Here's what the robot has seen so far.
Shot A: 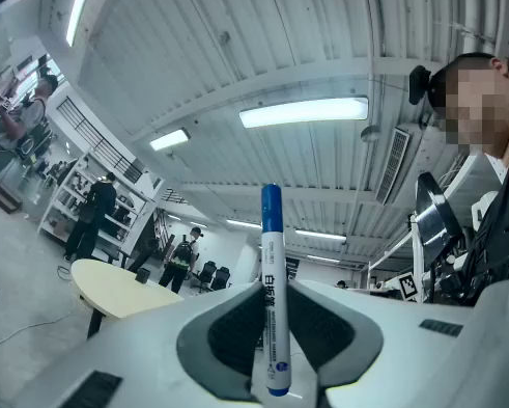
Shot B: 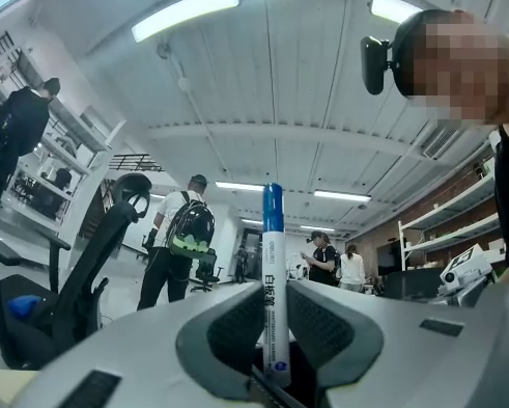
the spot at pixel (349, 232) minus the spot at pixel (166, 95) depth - 3.26 metres
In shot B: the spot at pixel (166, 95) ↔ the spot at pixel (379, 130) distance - 3.24 metres
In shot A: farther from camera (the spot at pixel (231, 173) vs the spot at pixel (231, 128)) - the spot at pixel (231, 173)
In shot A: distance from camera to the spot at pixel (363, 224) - 3.14 metres
